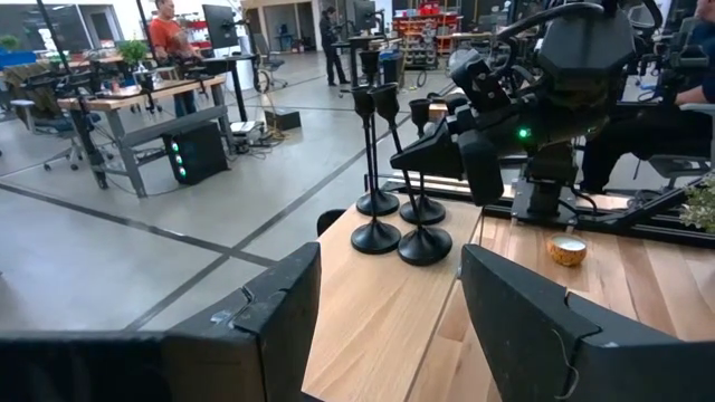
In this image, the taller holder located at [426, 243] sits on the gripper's right.
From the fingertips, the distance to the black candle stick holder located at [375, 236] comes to 38.0 cm.
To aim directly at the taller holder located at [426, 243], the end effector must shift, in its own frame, down.
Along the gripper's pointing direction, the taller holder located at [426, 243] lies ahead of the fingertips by 31.8 cm.
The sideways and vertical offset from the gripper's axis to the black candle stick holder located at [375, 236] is 1.0 cm to the right and 15.2 cm down.
